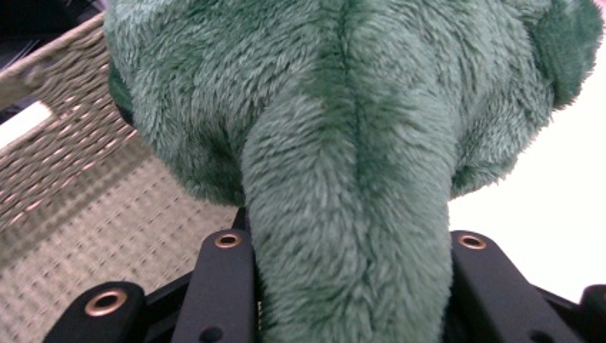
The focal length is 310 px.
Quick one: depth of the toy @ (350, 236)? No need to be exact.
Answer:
62 mm
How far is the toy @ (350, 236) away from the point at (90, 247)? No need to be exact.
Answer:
290 mm
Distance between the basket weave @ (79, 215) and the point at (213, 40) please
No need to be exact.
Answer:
286 mm
